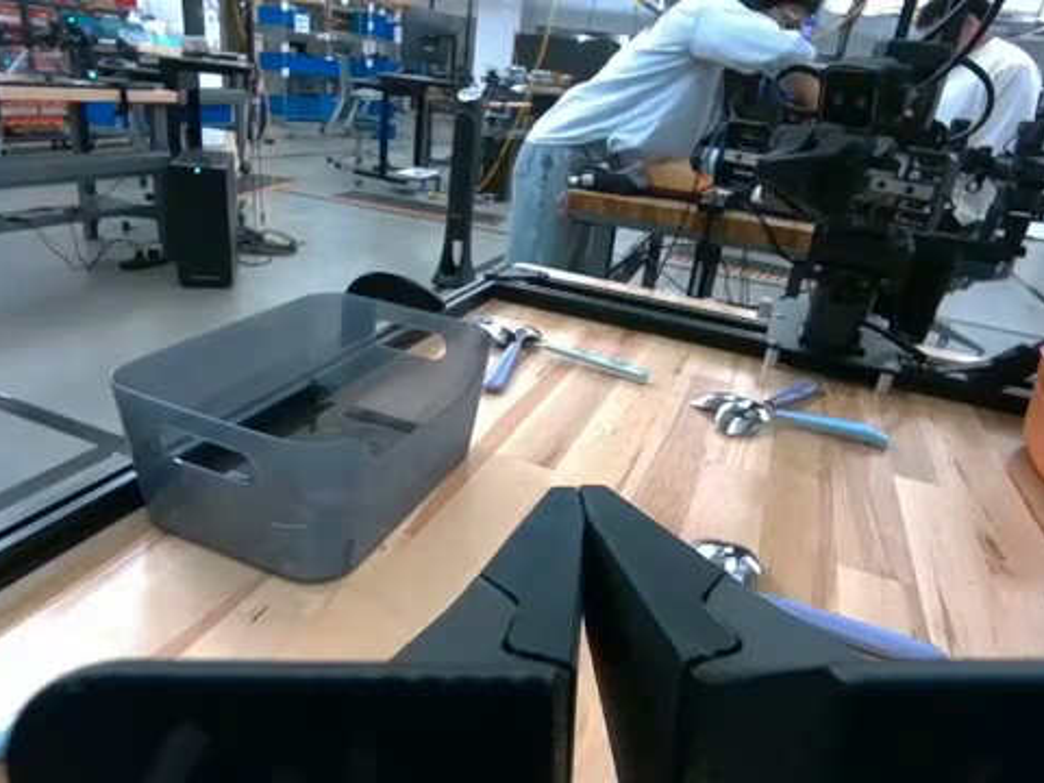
If a printed copy of the photo were rotated by 180 degrees twice, where would the grey bin seen at x=301, y=414 be, right or left?
Left.
If the robot turned its wrist camera as little as possible so that the light blue handle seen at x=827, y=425 just slipped out of view, would it turn left or right?
Left.
